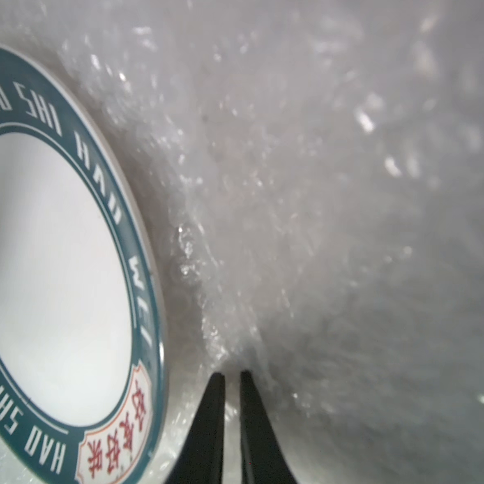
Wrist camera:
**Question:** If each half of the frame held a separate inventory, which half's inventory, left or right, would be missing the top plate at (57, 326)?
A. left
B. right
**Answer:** B. right

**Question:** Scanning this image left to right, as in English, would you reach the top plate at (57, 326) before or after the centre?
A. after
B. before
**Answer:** B. before

